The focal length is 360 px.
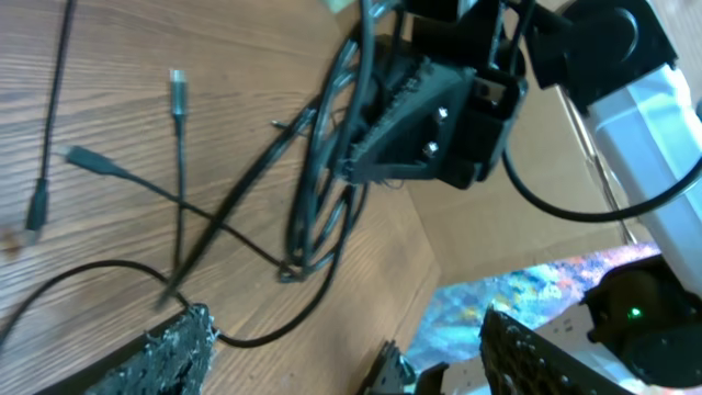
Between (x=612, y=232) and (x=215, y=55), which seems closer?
(x=215, y=55)

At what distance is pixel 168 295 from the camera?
0.352 m

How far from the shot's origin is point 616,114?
24.2 cm

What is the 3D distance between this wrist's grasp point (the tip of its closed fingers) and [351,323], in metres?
0.518

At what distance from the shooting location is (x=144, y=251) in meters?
0.346

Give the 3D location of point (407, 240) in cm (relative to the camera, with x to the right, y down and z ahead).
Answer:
(13.6, 10.5, 87.9)

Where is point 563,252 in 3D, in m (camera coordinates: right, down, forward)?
(0.519, 0.135, 0.871)

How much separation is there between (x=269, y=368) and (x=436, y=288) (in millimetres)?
602

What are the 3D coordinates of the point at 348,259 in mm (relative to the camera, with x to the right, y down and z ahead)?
(-7, 109, 635)

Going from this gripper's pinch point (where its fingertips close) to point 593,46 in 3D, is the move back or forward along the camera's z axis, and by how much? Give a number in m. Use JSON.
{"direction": "forward", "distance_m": 0.127}

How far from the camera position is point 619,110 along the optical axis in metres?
0.241

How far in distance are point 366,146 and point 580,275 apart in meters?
0.924

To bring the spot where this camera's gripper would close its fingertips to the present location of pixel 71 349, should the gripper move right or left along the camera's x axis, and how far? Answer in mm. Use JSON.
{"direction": "left", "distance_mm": 218}

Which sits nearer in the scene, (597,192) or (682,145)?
(682,145)

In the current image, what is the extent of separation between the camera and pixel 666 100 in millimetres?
231

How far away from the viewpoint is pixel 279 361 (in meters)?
0.439

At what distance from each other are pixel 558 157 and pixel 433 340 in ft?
2.114

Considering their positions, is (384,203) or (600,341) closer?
(600,341)

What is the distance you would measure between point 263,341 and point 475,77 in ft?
1.235

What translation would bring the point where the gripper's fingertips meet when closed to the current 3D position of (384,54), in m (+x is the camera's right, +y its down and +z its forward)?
(0.019, -0.112, 0.099)

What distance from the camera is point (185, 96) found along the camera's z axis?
1.477 feet

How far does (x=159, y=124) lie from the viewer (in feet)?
1.330

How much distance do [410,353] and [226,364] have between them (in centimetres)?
88.5

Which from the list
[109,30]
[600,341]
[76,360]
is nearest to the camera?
[76,360]

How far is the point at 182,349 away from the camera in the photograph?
0.078 m

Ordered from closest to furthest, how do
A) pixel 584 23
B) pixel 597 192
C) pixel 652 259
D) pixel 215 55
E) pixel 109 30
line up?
1. pixel 584 23
2. pixel 652 259
3. pixel 109 30
4. pixel 215 55
5. pixel 597 192

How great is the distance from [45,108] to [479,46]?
14.31 inches
